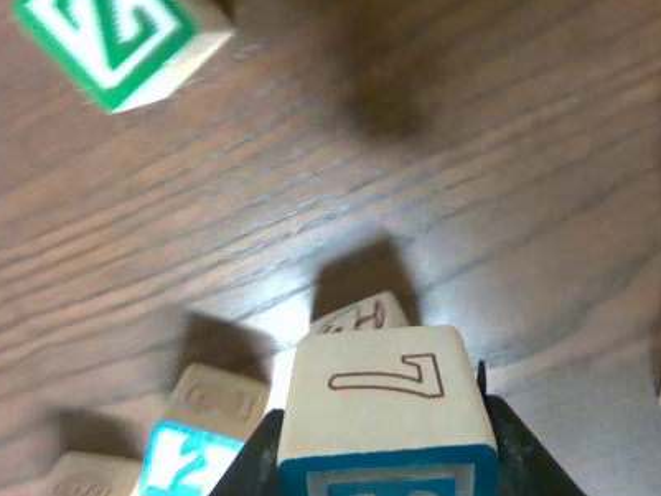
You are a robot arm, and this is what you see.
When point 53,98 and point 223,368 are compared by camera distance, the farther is point 223,368.
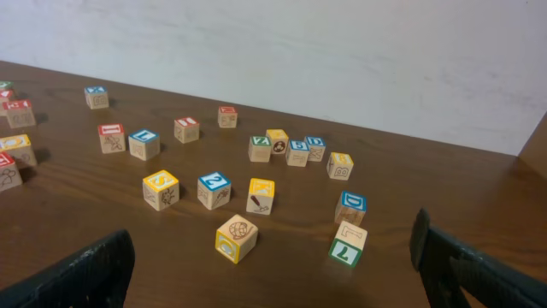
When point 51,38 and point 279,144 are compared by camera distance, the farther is point 51,38.
